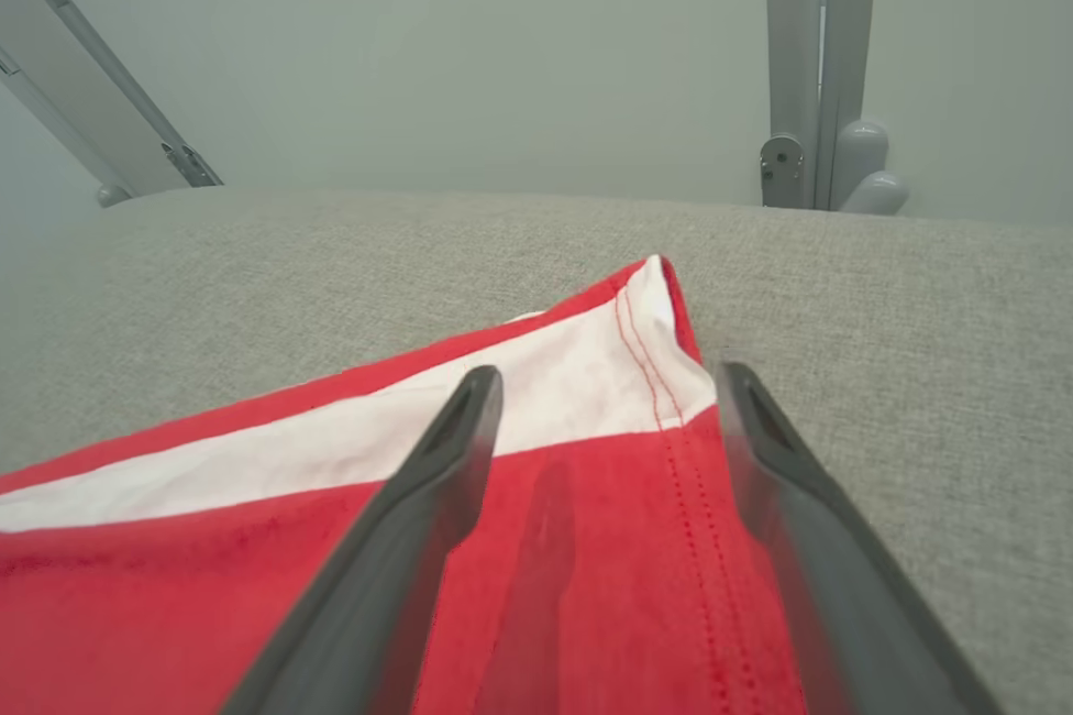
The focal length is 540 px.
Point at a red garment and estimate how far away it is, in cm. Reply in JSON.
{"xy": [106, 602], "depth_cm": 13.2}
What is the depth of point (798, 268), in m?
0.182
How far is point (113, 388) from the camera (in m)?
0.218
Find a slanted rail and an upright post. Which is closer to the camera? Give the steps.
Slanted rail: at (51, 65), depth ≈ 77.1 cm
Upright post: at (807, 65), depth ≈ 41.9 cm
Compare the depths: 41.9 < 77.1
Closer: upright post
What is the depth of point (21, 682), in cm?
12.1
